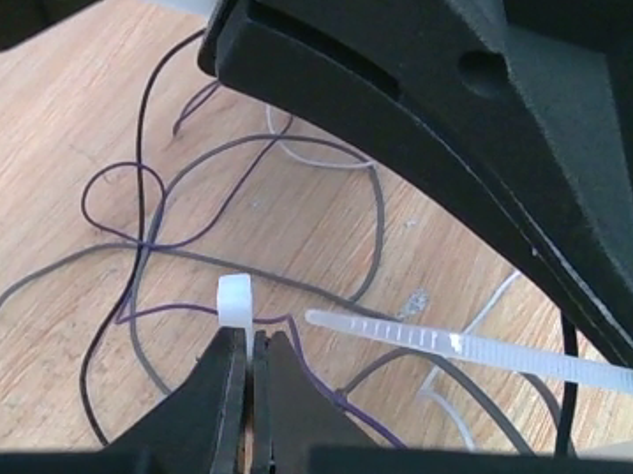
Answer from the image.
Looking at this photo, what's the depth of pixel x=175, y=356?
310 mm
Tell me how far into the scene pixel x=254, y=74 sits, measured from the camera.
140 mm
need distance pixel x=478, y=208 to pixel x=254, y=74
52 mm
